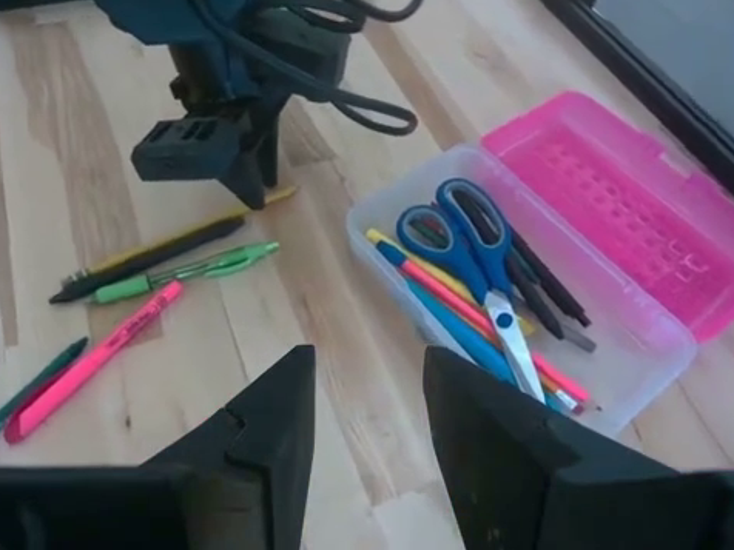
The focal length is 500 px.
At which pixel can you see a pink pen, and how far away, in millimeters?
(101, 361), 304 millimeters

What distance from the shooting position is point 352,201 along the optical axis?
406 millimetres

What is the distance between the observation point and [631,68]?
0.523 meters

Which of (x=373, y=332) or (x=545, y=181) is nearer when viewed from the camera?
(x=373, y=332)

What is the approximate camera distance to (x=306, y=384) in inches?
3.38

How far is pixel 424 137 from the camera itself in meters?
0.454

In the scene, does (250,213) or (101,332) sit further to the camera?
(250,213)

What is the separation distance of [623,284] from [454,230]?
0.119 metres

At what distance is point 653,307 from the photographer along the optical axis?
34.5 cm

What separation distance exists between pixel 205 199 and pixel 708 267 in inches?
15.65

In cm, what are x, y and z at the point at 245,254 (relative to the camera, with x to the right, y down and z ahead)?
(-8.8, -1.5, 35.8)

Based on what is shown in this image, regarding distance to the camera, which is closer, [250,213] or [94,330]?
[94,330]

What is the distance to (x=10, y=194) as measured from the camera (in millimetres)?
363

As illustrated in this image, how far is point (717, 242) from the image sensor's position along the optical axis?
42.2 cm

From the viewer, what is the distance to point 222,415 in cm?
7.0

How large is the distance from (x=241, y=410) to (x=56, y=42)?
0.540m

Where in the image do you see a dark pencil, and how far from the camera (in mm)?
(171, 254), 353 mm

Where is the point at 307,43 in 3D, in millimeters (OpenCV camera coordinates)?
(-36, -138, 296)

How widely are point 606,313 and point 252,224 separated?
266mm
